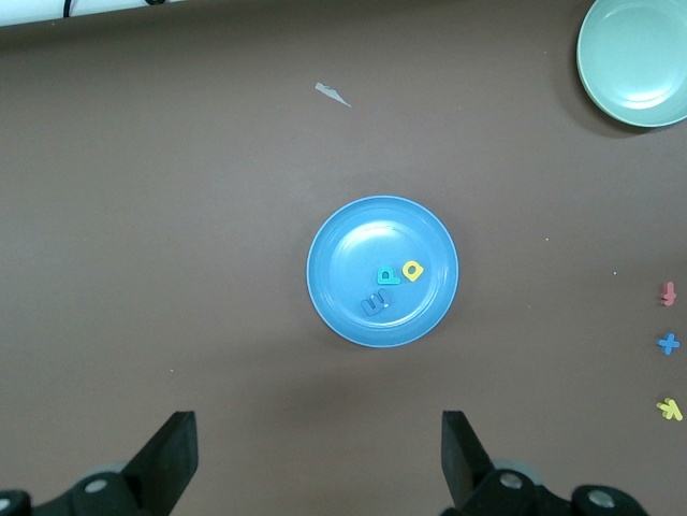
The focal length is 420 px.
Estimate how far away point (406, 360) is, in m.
0.57
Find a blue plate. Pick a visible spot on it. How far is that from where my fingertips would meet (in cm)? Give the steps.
Where the fingertips would meet: at (320, 420), depth ≈ 16.4 cm
Blue plate: at (380, 306), depth ≈ 55.5 cm
Forward = object depth − fingertip depth = 55.5 − 16.4 = 39.1 cm
Right of the fingertips ≈ 5.5 cm
Down from the fingertips ≈ -0.4 cm
Total distance = √(forward² + right² + down²) = √(39.1² + 5.5² + (-0.4)²) = 39.5 cm
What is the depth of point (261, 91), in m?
0.55
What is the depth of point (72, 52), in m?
0.54
